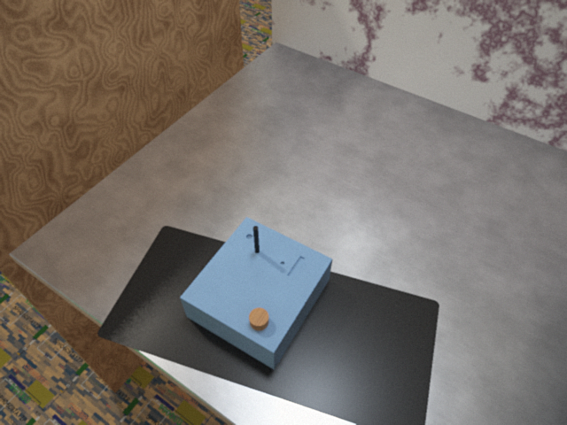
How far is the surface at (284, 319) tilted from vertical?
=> 90°
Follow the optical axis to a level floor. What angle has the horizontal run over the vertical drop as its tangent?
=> 39°
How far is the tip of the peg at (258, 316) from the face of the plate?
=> 15 mm
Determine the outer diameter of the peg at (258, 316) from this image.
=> 26 mm
